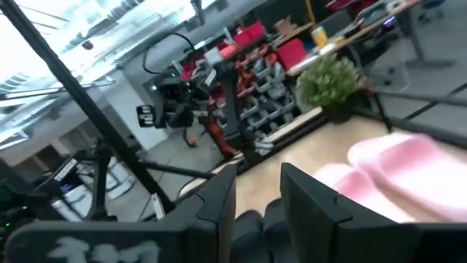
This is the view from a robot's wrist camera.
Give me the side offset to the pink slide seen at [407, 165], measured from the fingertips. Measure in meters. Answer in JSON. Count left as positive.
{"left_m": -0.278}

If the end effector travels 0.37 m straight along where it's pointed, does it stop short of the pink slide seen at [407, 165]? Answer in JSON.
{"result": false}

